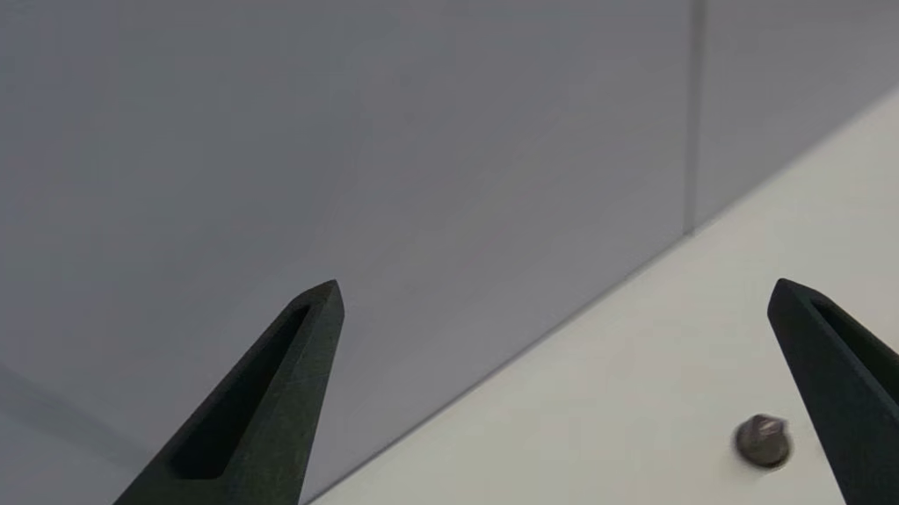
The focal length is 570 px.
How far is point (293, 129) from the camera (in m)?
0.267
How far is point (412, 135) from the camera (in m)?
0.303
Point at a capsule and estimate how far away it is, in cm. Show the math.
Pixel: (763, 439)
Edge pixels: (734, 441), (790, 441)
Size in the image = 790 - 734 = 56 px
True size: about 3.4 cm
Depth = focal length * true size / size in the image = 570 * 3.4 / 56 = 34.6 cm
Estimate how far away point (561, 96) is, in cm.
34.0
